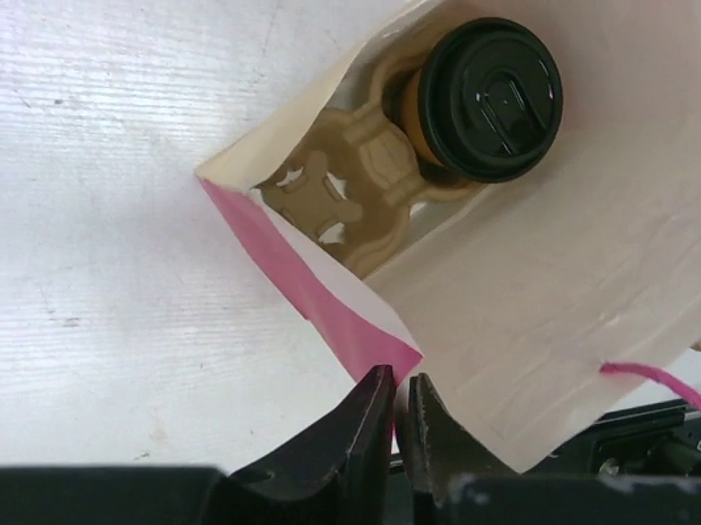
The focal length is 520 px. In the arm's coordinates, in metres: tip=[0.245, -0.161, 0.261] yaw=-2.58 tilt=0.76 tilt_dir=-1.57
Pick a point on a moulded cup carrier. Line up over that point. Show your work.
Moulded cup carrier: pixel (343, 176)
Going straight down, the gripper lands at: (258, 263)
Offset right in the image ≈ 0.049 m
Offset up in the image ≈ 0.058 m
Image right, in the arm's axes = (cos(yaw), sin(yaw)) = (cos(-2.58), sin(-2.58)) = (-0.846, -0.533)
Image up, in the arm's axes = (-sin(yaw), cos(yaw)) = (0.533, -0.846)
Move = offset right × image right + offset up × image up = 0.049 × (-0.846, -0.533) + 0.058 × (0.533, -0.846) = (-0.011, -0.075) m
Target = tip + move = (0.245, -0.161) + (-0.011, -0.075) = (0.234, -0.236) m
Distance to move = √((-0.011)² + (-0.075)²) = 0.076 m
Lined up before moving (within 0.02 m)? 0.076 ≥ 0.02, so no
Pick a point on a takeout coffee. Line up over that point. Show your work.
Takeout coffee: pixel (488, 82)
Going straight down, the gripper lands at: (258, 263)
Offset right in the image ≈ 0.109 m
Offset up in the image ≈ 0.107 m
Image right, in the arm's axes = (cos(yaw), sin(yaw)) = (cos(-2.58), sin(-2.58)) = (-0.846, -0.533)
Image up, in the arm's axes = (-sin(yaw), cos(yaw)) = (0.533, -0.846)
Move = offset right × image right + offset up × image up = 0.109 × (-0.846, -0.533) + 0.107 × (0.533, -0.846) = (-0.035, -0.149) m
Target = tip + move = (0.245, -0.161) + (-0.035, -0.149) = (0.210, -0.310) m
Distance to move = √((-0.035)² + (-0.149)²) = 0.153 m
Lined up before moving (within 0.02 m)? 0.153 ≥ 0.02, so no
